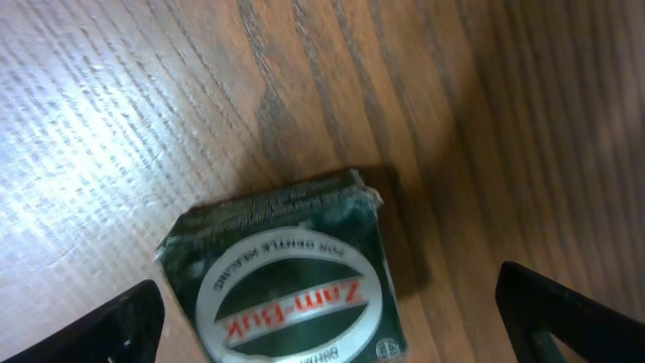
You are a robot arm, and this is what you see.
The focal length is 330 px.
Along its own axes, the gripper should go toward the green Zam-Buk box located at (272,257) by 12 mm left and 15 mm up.
